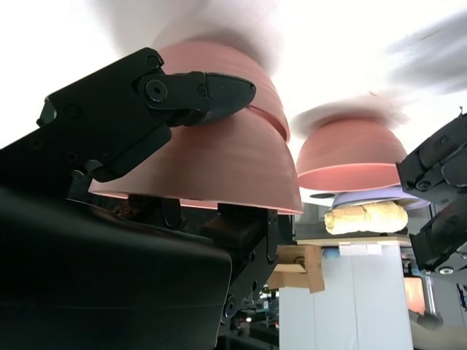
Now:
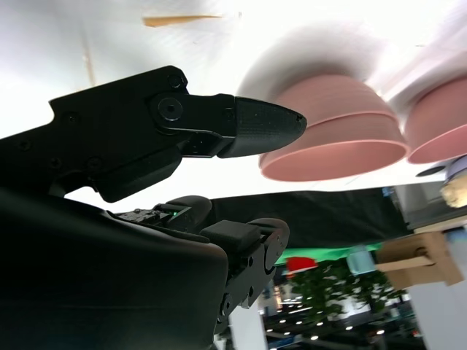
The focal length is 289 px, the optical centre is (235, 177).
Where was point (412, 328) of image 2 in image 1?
[276, 320]
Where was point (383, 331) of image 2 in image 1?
[250, 319]
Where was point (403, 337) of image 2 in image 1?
[266, 326]
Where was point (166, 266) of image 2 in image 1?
on the gripper
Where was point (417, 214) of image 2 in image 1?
[307, 227]
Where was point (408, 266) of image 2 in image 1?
[285, 270]
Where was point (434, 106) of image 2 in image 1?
[331, 135]
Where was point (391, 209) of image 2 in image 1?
[284, 219]
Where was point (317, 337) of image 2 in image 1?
hidden
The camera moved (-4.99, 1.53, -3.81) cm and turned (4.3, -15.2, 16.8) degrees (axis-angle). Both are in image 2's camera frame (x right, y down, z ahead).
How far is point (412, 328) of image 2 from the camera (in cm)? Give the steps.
Same point in image 1: (276, 320)
Lens distortion: small
With the camera's turn undone = (276, 320) rotated by (-4.3, 15.2, -16.8) degrees = (413, 331)
Shift in y = 331 - 328 = 3 px, too small to triangulate
Depth ≈ 333.5 cm
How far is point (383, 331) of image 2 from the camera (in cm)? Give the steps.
Same point in image 1: (250, 319)
Lens distortion: small
With the camera's turn undone = (250, 319) rotated by (-4.3, 15.2, -16.8) degrees = (381, 335)
Shift in y = 335 - 331 = 4 px, too small to triangulate
Depth ≈ 343.9 cm
